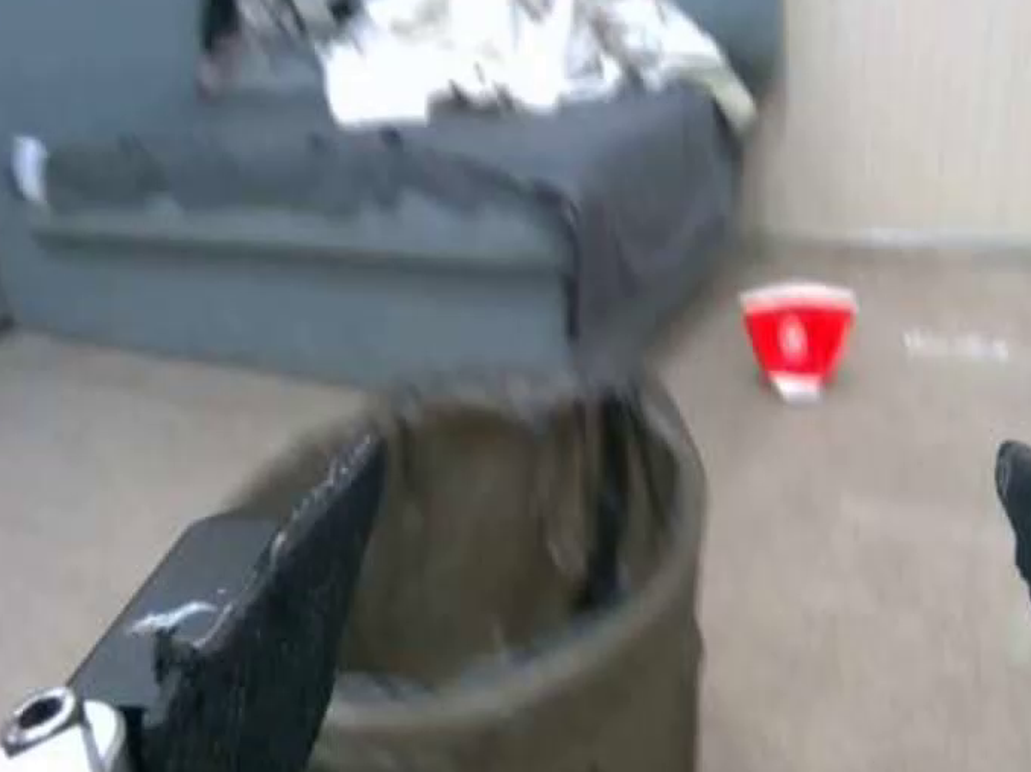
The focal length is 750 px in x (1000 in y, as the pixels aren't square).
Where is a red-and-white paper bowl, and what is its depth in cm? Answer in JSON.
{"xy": [797, 321], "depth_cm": 101.2}
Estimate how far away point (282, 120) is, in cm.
125.2
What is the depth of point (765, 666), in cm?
66.5
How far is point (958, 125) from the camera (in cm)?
137.1
